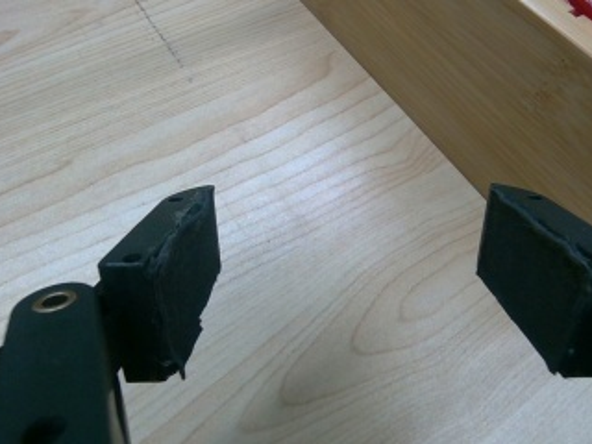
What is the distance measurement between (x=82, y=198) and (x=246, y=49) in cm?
10.8

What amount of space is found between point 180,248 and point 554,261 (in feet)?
0.241

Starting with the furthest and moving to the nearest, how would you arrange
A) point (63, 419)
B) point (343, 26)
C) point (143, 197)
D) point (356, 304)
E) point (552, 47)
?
point (343, 26), point (143, 197), point (356, 304), point (552, 47), point (63, 419)

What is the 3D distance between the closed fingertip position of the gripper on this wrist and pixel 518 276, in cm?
4.2

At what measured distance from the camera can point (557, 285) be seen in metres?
0.073

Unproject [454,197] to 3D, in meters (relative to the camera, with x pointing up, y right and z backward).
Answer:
(0.011, 0.068, -0.168)

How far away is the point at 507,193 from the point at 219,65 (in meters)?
0.159

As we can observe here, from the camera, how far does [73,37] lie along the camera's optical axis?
0.213m

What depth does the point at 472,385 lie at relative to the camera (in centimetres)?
13.4

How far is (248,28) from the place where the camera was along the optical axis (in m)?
0.216

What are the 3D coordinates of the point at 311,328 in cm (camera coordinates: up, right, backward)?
(-3.8, 0.6, -14.4)

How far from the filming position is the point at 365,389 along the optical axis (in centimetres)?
13.4

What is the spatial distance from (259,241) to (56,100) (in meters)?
0.120

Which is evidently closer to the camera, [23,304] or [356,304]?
[23,304]

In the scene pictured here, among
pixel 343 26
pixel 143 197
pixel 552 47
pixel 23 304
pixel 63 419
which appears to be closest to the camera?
pixel 63 419

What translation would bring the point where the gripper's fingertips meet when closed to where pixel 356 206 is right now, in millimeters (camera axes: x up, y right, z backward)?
(9, 7, -56)

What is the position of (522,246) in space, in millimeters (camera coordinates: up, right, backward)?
(-5, 49, -83)

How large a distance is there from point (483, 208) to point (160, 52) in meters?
0.174

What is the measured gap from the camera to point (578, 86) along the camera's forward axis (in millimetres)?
111

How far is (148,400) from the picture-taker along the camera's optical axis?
134mm

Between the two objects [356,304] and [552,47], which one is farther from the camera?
[356,304]

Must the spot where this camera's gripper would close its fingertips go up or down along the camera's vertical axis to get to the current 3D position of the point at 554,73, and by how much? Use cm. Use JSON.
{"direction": "up", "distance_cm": 4.7}

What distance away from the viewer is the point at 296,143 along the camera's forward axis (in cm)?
18.1

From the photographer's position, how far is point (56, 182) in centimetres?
17.2

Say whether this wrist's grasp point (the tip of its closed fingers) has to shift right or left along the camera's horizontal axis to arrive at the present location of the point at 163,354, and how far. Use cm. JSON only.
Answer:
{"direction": "left", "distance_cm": 4.3}

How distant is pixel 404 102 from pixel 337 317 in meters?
0.106

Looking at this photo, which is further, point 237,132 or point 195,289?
point 237,132
